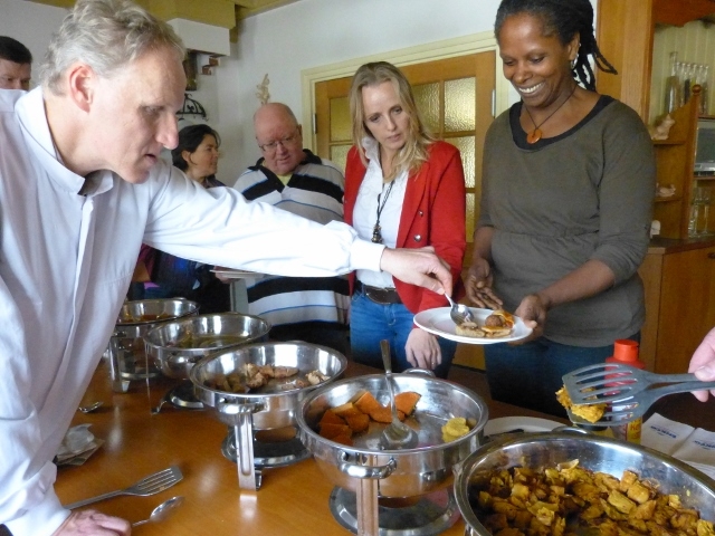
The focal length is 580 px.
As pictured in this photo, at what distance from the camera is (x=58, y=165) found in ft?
3.38

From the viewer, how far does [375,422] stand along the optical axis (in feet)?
3.71

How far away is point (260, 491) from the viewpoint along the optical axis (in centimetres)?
106

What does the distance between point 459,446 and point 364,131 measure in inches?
47.6

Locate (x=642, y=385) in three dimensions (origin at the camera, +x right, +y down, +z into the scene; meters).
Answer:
(0.46, 0.19, 0.92)

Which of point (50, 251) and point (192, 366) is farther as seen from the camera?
point (192, 366)

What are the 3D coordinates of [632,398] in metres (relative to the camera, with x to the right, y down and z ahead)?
(0.44, 0.21, 0.93)

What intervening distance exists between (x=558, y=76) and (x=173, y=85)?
0.95 metres

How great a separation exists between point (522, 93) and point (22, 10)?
11.5 ft

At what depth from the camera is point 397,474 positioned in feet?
2.81

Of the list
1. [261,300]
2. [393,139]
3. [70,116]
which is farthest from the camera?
[261,300]

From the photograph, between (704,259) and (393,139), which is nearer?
(393,139)

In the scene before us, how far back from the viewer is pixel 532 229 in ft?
5.15

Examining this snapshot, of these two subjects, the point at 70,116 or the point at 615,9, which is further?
the point at 615,9

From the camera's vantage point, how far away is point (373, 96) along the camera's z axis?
5.71ft

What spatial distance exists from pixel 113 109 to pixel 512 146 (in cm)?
106

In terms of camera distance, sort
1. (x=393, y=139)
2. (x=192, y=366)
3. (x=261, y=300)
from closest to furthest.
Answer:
(x=192, y=366)
(x=393, y=139)
(x=261, y=300)

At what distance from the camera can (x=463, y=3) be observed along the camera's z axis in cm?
326

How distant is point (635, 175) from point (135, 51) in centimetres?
114

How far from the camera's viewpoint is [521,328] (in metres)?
1.33

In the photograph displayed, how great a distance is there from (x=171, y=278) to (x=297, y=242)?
122 centimetres

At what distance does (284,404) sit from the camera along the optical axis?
1.08 meters

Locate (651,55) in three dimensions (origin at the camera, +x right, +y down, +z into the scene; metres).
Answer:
(1.45, -1.05, 2.85)
